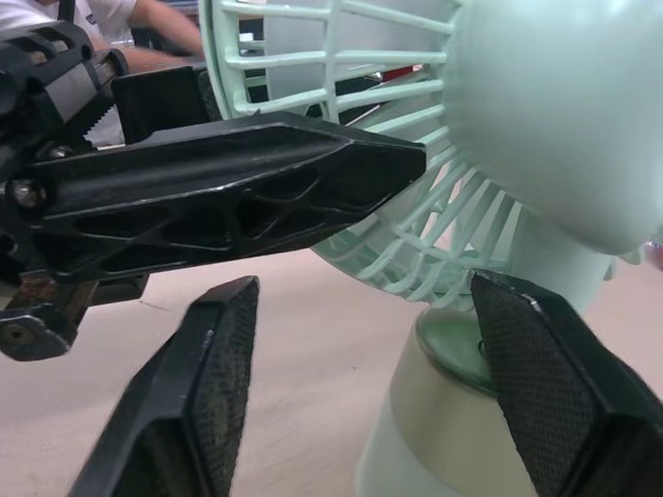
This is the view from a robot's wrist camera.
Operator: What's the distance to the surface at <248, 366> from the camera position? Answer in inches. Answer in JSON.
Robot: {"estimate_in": 3.5}
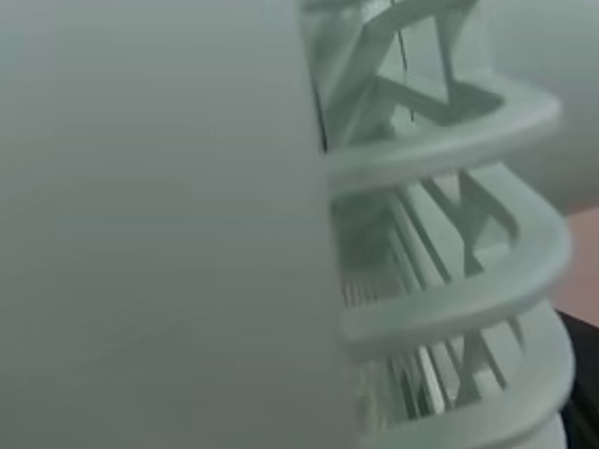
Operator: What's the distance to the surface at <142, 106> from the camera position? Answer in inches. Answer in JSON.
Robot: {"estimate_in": 1.9}
